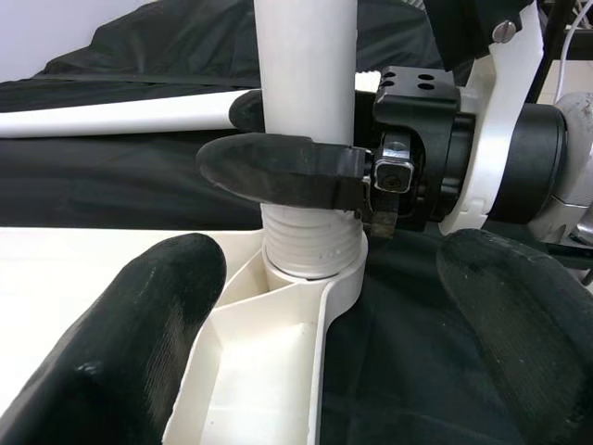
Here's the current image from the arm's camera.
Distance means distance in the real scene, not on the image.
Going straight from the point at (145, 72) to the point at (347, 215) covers 45.3 centimeters.
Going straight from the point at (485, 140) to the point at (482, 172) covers 1.1 centimeters.
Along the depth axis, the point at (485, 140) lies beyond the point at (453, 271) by 3.7 centimeters.
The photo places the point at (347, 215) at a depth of 17.9 centimeters.
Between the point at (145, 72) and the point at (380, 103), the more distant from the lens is the point at (145, 72).
